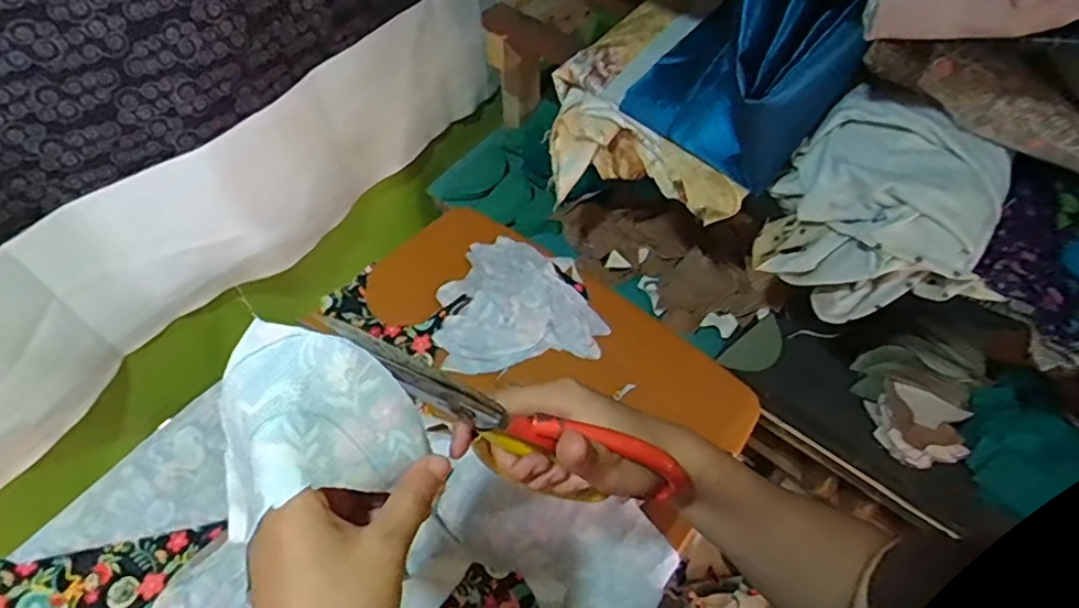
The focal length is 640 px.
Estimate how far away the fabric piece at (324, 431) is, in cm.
28.4
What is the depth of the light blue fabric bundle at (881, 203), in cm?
62.3
